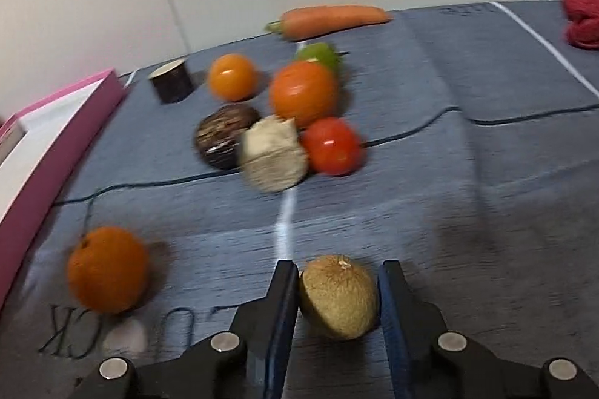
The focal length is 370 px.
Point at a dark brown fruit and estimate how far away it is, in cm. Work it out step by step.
Location: (218, 132)
Opposite edges: (208, 164), (238, 103)
Size in pixels = sqrt((238 - 208)^2 + (164 - 103)^2) = 68 px
True size ≈ 3.8 cm
Distance from the camera = focal length * true size / size in pixels = 370 * 3.8 / 68 = 20.7 cm
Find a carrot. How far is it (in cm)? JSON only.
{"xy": [316, 20], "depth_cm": 31.1}
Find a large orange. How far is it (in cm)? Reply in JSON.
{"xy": [108, 266], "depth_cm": 12.7}
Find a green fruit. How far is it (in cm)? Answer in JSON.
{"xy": [323, 53], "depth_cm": 22.6}
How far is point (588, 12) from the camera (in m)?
0.235
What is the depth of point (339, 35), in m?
0.316
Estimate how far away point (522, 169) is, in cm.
15.6
